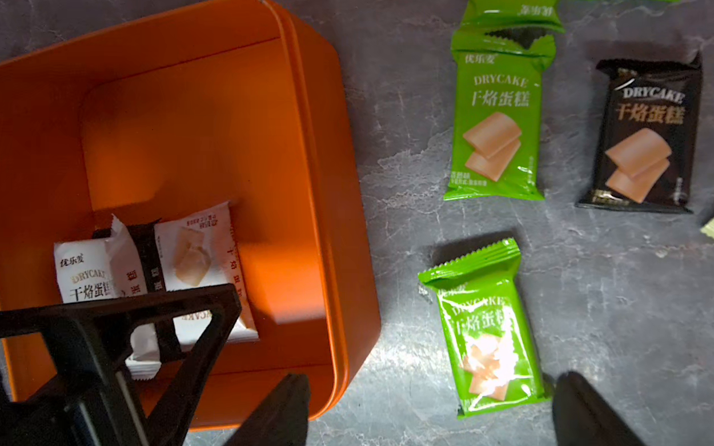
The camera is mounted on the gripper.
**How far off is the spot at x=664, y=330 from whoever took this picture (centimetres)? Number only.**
18.2

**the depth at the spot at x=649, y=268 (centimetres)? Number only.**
18.0

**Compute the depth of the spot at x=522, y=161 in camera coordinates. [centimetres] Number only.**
18.3

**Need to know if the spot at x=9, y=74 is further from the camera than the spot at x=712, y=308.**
Yes.

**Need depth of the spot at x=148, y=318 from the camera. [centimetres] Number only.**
16.0

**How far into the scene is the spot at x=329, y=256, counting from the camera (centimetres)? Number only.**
18.3

